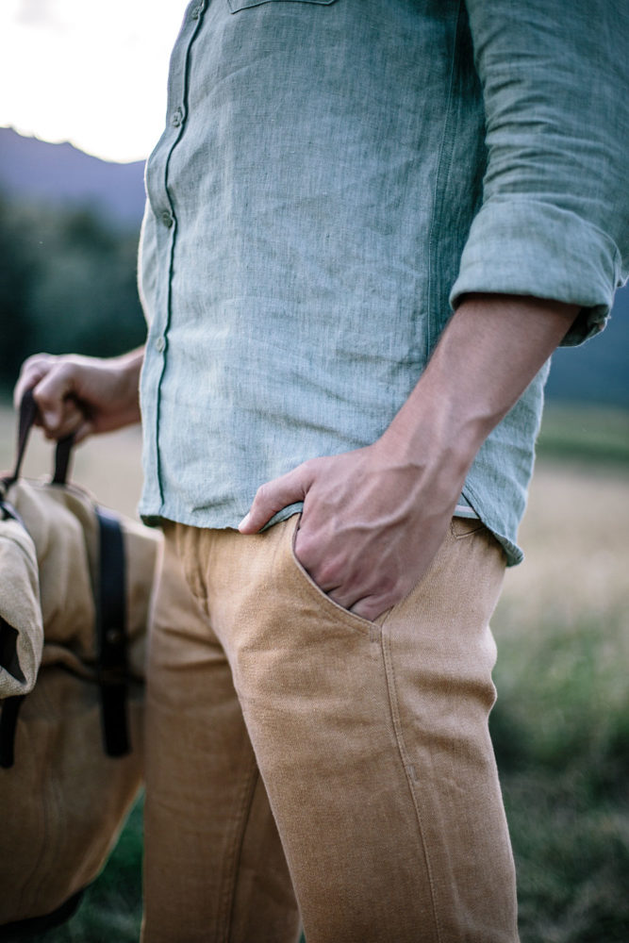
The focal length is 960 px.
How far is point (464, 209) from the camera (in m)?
0.815
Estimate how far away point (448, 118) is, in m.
0.798
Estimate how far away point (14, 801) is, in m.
1.001
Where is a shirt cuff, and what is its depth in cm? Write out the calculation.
Pixel: (540, 261)
Endpoints: (469, 237), (616, 286)
Apparent span = sqrt((616 - 469)^2 + (286 - 237)^2) = 155 px
True span: about 11.5 cm
Depth = focal length * true span / apparent span = 960 * 11.5 / 155 = 71.2 cm
